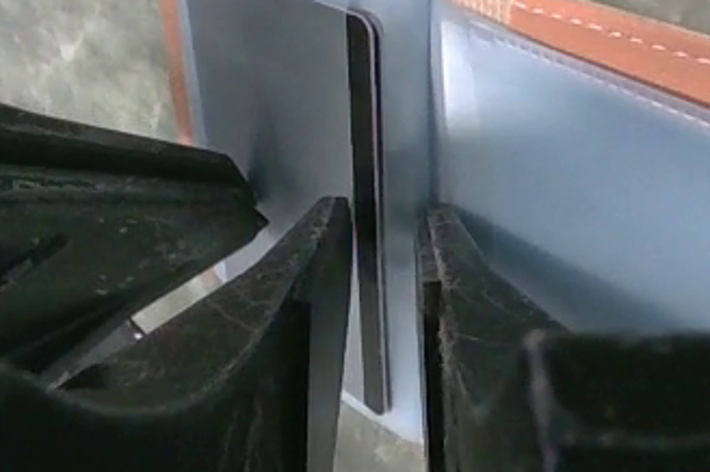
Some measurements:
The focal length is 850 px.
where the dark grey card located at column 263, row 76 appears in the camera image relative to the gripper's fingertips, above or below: above
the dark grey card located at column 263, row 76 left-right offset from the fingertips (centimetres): 3 left
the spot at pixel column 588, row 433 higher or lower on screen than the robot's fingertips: lower
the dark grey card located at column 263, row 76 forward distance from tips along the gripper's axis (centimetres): 3
